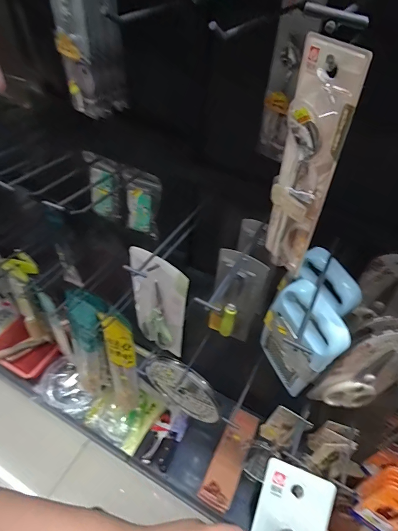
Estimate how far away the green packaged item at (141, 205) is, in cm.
69.2
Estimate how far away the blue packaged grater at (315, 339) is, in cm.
58.0
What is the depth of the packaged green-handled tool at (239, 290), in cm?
65.6
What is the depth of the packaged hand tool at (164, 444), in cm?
128.0
